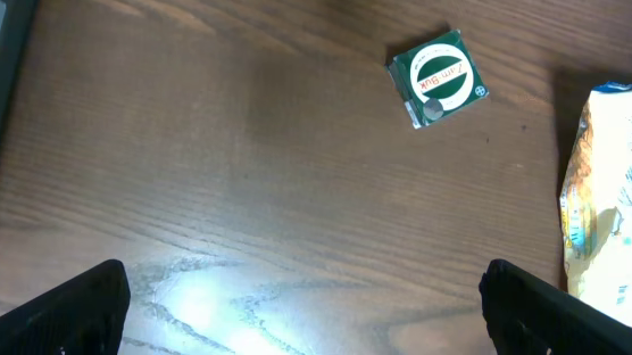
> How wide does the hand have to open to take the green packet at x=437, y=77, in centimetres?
It's about 6.6 centimeters across.
